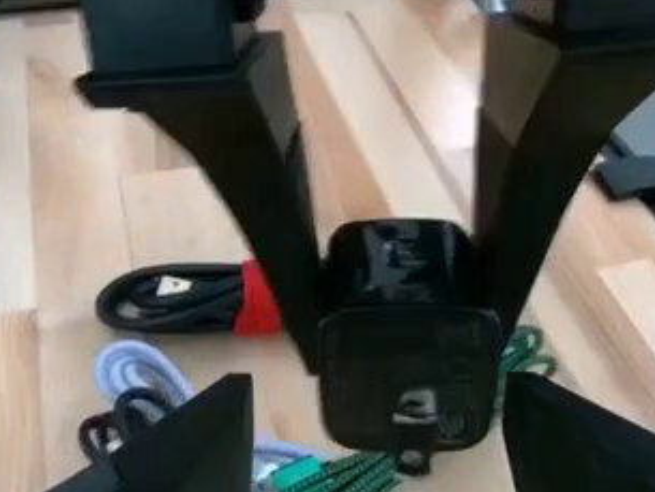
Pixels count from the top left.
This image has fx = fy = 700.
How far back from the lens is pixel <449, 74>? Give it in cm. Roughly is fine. I'd estimate 47 cm.
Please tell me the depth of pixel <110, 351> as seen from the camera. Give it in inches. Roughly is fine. It's about 11 in away.
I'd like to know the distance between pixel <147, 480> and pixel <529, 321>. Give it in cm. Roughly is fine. Around 28 cm.
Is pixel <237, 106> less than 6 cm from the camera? No
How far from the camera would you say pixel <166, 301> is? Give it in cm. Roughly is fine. 30 cm from the camera.
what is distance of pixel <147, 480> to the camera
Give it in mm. About 69 mm.
